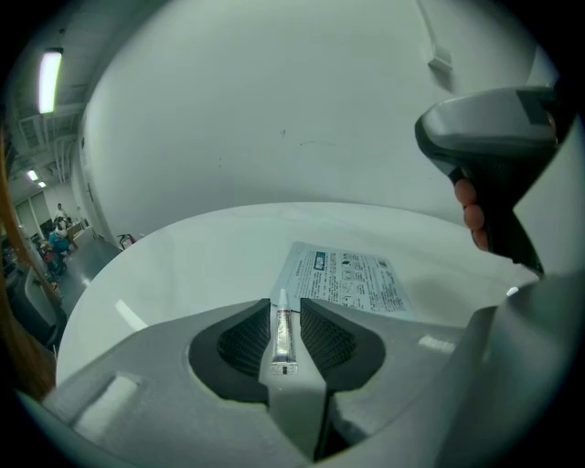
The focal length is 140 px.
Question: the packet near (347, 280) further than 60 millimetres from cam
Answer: Yes.

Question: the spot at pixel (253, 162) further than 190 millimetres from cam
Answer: Yes.

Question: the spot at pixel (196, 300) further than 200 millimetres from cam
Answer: No.

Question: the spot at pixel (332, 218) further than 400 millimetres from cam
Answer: No.

